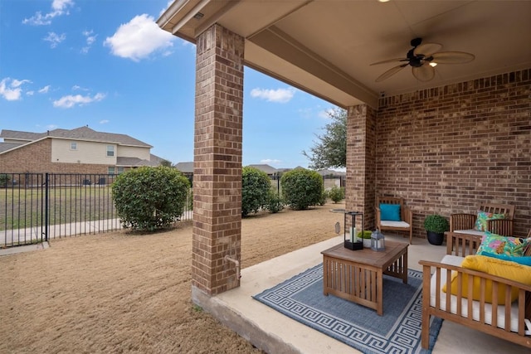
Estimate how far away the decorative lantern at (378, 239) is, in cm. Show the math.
Endpoints: (377, 229), (377, 251)
Real size ≈ 25.0 cm
Size in pixels = 251 - 229 = 22 px
Focal length ≈ 240 px
Depth = focal length · real size / size in pixels = 240 · 25.0 / 22 = 272.7 cm
